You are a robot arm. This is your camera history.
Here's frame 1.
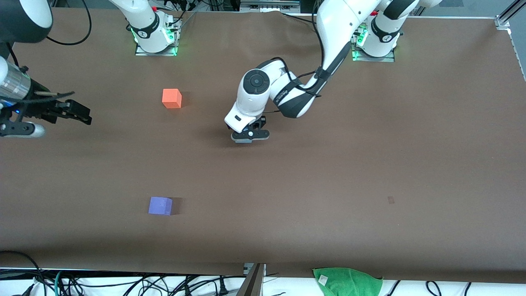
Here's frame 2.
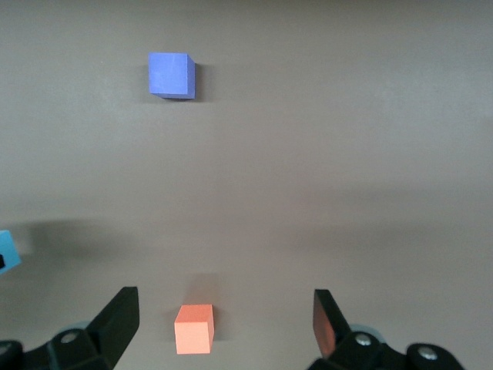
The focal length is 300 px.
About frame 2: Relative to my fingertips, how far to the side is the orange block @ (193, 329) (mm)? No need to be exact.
I'd say 84 millimetres left.

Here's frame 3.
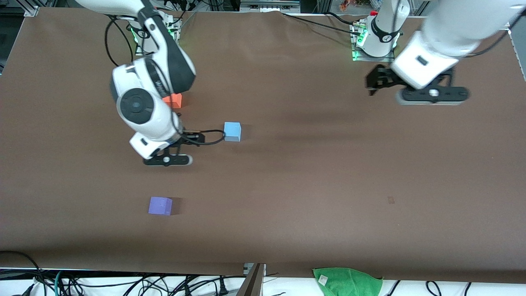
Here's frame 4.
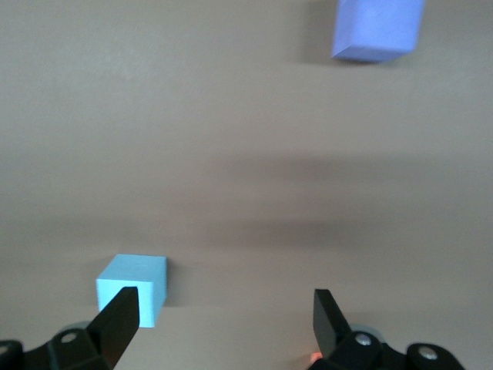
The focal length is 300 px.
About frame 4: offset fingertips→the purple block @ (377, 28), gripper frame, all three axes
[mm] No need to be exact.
Roughly 129 millimetres right, 190 millimetres up and 125 millimetres forward.

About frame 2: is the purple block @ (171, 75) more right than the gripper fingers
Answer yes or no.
no

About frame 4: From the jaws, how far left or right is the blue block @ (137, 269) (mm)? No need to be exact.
For the blue block @ (137, 269): 117 millimetres left.

